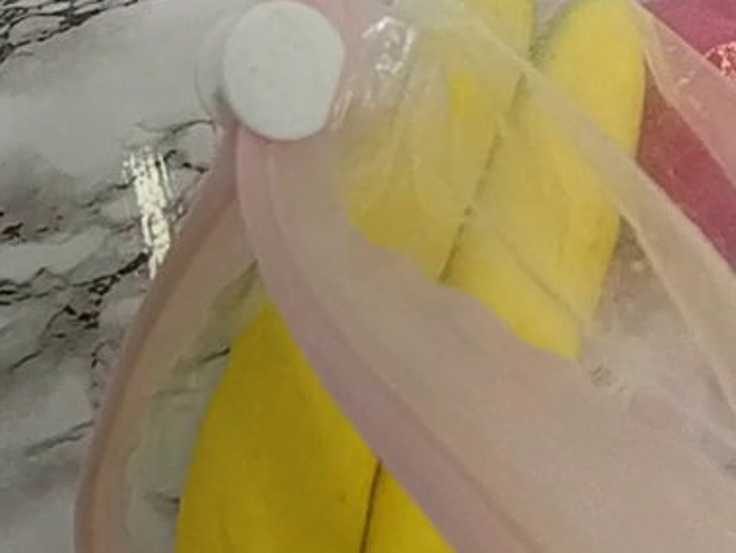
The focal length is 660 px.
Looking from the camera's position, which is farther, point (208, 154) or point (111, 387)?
point (208, 154)

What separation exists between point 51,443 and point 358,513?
83mm

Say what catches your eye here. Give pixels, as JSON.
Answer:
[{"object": "bananas", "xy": [272, 501]}, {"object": "zip-top bag", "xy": [620, 501]}]

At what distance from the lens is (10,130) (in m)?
0.144

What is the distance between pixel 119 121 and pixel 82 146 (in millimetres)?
11

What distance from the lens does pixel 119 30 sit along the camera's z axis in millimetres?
158

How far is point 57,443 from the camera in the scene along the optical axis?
13.2cm

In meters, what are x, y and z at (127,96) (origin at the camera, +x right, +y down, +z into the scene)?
(-0.060, -0.047, 0.155)

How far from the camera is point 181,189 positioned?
0.153 metres

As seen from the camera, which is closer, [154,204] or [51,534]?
[51,534]

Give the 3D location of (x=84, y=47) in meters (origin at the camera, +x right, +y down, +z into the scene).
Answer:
(-0.073, -0.062, 0.155)

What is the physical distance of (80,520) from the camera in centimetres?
12.9

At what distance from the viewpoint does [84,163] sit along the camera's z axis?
148 millimetres

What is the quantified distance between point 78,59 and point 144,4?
0.024m

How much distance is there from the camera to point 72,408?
0.135 meters

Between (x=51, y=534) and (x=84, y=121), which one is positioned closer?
(x=51, y=534)

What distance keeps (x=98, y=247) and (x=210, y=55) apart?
0.059 metres

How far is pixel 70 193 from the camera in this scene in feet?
0.477
